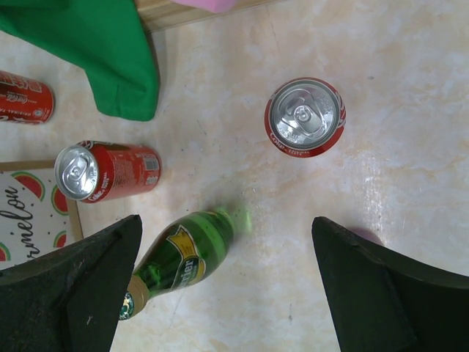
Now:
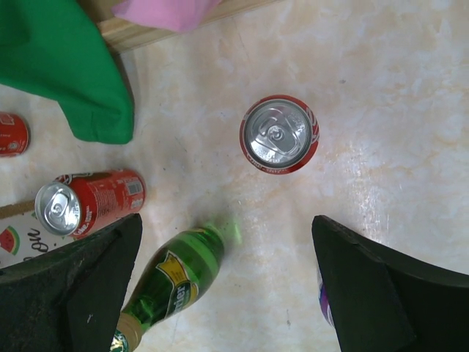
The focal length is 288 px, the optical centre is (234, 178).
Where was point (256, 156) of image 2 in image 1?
[280, 135]
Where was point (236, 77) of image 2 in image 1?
[264, 64]
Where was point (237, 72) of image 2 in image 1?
[265, 60]
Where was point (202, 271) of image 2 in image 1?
[209, 253]
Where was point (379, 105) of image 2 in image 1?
[407, 105]
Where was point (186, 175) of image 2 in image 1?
[203, 158]
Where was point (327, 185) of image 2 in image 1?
[344, 180]
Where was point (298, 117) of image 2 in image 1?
[327, 100]
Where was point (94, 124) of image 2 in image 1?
[118, 99]
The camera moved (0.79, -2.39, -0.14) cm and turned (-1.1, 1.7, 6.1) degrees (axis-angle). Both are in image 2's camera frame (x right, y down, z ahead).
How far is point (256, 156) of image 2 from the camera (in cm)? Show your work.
Match in image 1: (280, 135)
Lens distortion: small
Corrected for the turn = (280, 135) rotated by (1.1, -1.7, -6.1) degrees = (266, 125)
Shift in y = 125 − 156 = -31 px
Pixels from centre = 125 − 178 = -53 px
Depth = (focal length × move down − pixels from centre × move ahead) / shift = (288 × (-2.39) − (-53) × (-0.14)) / (-31) = (-688.32 − 7.42) / (-31) = -695.74 / (-31) = 22.4 cm
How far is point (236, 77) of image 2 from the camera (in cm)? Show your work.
Match in image 1: (264, 64)
Lens distortion: small
Corrected for the turn = (264, 64) rotated by (1.1, -1.7, -6.1) degrees = (243, 56)
Shift in y = 56 − 77 = -21 px
Pixels from centre = 56 − 178 = -122 px
Depth = (focal length × move down − pixels from centre × move ahead) / shift = (288 × (-2.39) − (-122) × (-0.14)) / (-21) = (-688.32 − 17.08) / (-21) = -705.4 / (-21) = 33.6 cm
